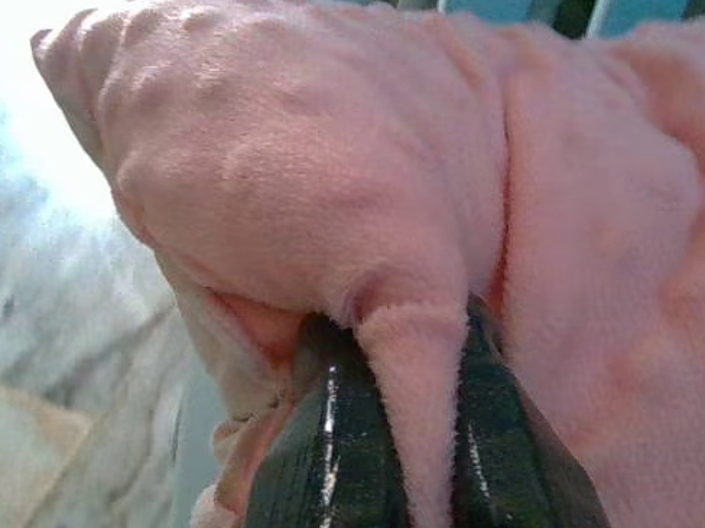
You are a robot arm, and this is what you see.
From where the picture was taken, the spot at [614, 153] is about 4.8 in away.
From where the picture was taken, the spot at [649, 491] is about 3.1 in away.
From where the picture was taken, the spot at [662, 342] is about 3.7 in away.
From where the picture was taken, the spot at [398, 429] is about 2.4 in away.
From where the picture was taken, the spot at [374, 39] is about 5.0 in away.
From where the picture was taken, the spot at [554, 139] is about 4.8 in away.
